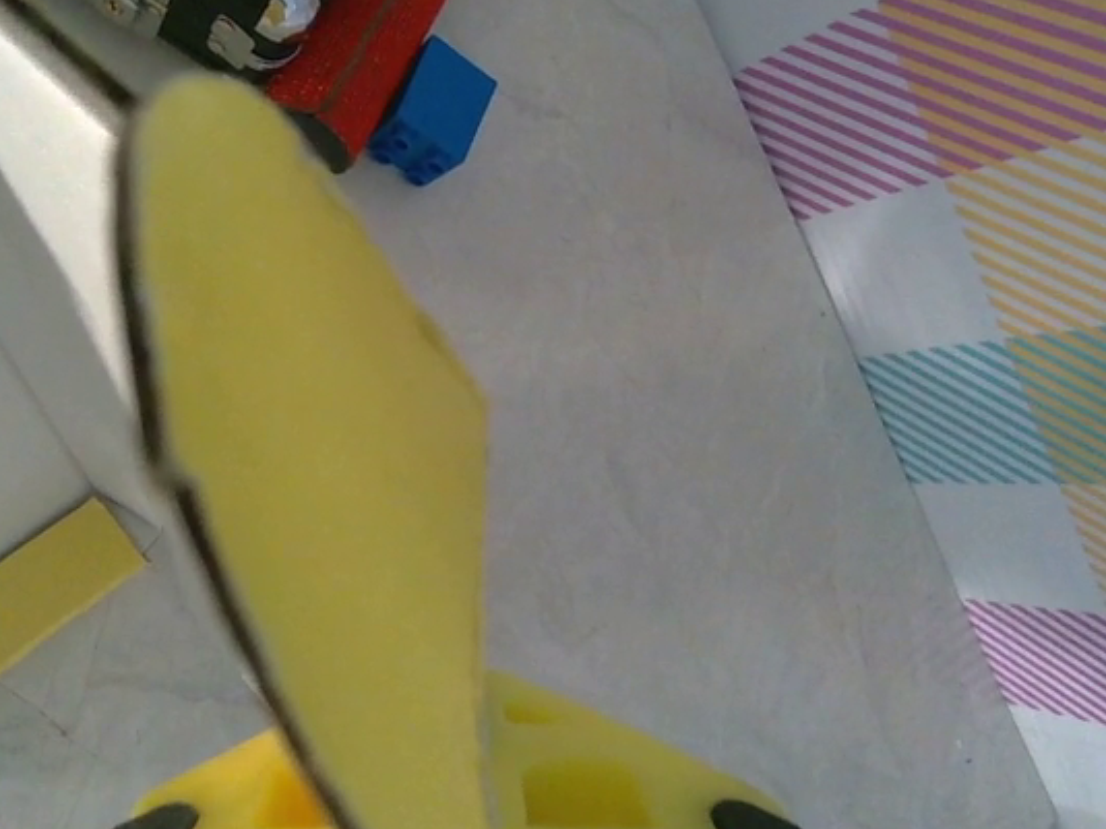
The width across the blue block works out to thirty-one millimetres.
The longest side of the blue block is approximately forty-nine millimetres.
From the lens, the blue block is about three hundred two millimetres away.
